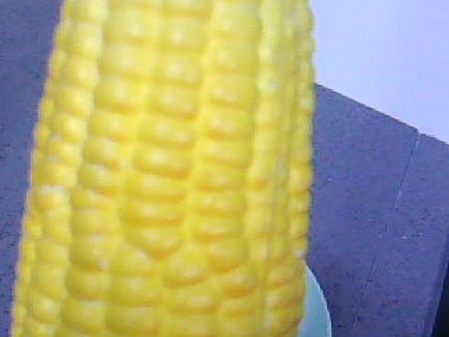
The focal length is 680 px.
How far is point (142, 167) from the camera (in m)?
0.092
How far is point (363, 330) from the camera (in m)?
0.550
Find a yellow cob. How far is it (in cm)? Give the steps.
Position in the image: (161, 282)
Edges: (23, 232), (303, 252)
Apparent span = sqrt((303 - 23)**2 + (252 - 232)**2) = 281 px
True span ~ 4.2 cm
Distance = focal length * true span / apparent span = 680 * 4.2 / 281 = 10.2 cm
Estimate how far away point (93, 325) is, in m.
0.094
